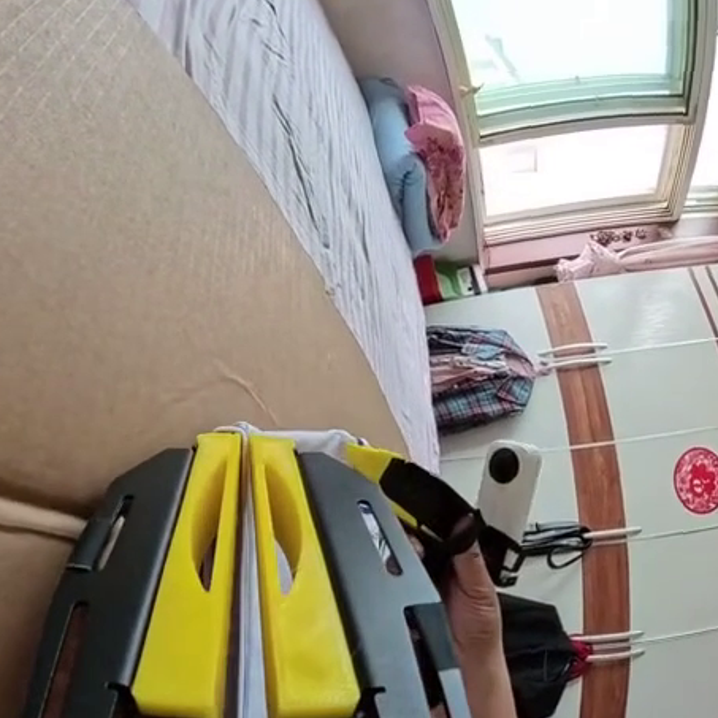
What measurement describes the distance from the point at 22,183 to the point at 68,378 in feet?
0.257

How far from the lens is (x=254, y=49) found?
58.3 centimetres

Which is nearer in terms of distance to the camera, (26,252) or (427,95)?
(26,252)

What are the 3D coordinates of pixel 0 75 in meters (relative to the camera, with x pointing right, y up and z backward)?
(-0.128, 0.123, -0.121)

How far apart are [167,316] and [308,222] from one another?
19.84 inches

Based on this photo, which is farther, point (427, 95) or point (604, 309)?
point (604, 309)

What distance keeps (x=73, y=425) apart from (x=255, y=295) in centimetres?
19.4

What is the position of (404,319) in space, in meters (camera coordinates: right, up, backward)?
(0.173, 0.147, -1.685)

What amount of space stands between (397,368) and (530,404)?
6.390 ft

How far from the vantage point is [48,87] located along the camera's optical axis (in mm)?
146

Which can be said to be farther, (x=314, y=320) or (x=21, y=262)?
(x=314, y=320)

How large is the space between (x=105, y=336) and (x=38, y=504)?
0.244ft

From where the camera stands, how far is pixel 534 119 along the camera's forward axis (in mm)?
2792

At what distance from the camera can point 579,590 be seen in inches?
89.07

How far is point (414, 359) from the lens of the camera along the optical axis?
5.761 feet

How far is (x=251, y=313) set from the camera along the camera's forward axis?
30.4 cm

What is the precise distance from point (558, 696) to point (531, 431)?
156.0 cm

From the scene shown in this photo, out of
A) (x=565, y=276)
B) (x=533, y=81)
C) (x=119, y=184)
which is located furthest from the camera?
(x=565, y=276)

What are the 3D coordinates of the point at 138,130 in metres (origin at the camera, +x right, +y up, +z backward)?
(-0.110, 0.130, -0.209)

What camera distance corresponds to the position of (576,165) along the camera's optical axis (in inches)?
129.79

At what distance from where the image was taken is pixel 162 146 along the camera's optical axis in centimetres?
22.9

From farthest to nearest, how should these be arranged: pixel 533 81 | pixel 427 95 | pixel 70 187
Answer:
pixel 533 81 → pixel 427 95 → pixel 70 187

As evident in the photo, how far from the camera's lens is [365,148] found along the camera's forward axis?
1.551 meters
